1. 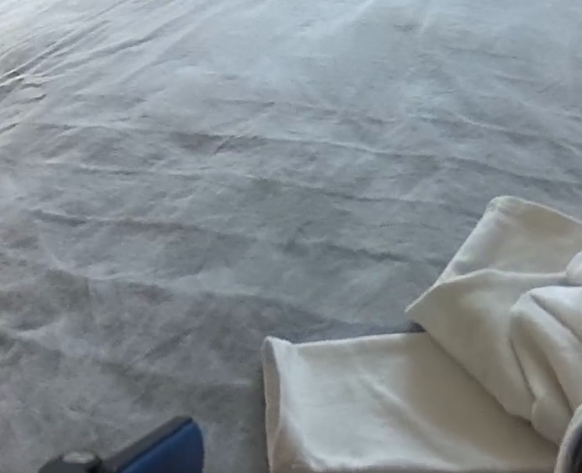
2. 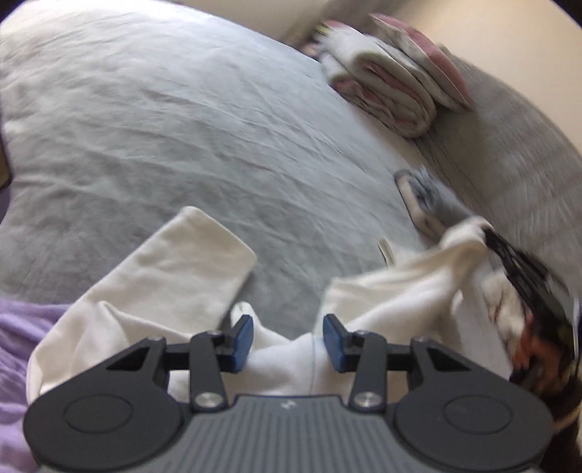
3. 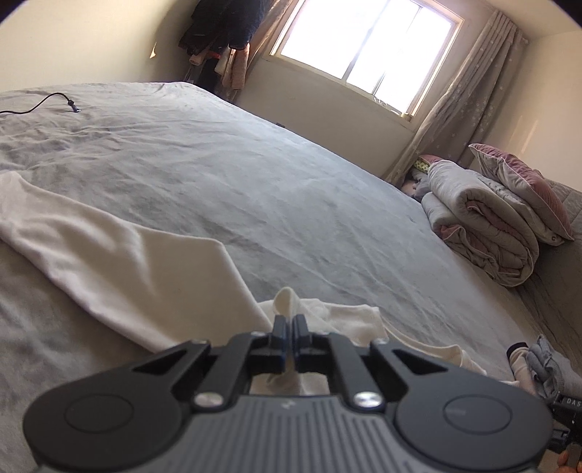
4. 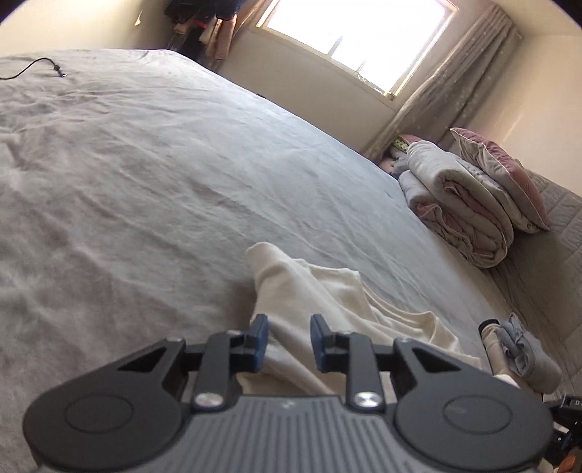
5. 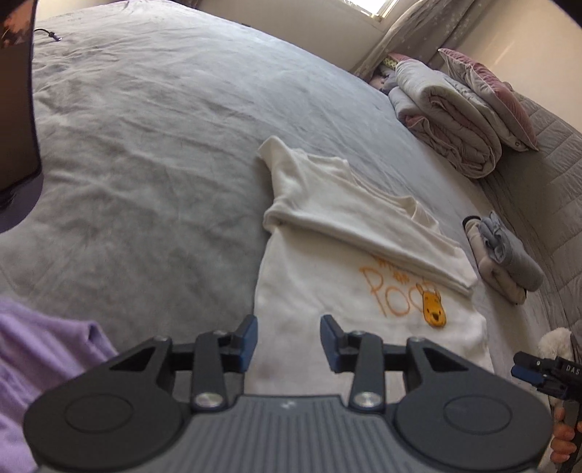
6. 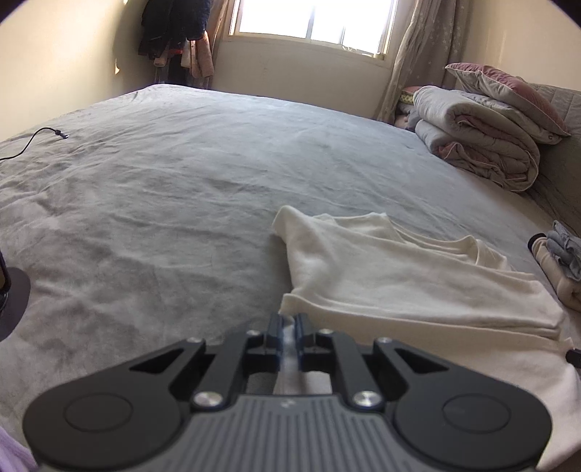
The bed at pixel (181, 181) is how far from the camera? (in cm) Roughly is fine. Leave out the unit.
32

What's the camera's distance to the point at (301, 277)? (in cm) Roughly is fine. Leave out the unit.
19

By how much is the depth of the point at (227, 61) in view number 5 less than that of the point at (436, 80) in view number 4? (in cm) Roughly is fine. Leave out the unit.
114

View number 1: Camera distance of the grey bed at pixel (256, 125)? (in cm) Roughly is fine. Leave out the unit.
50

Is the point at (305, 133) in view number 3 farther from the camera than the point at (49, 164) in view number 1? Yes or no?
Yes.

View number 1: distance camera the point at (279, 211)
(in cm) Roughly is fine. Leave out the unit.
41

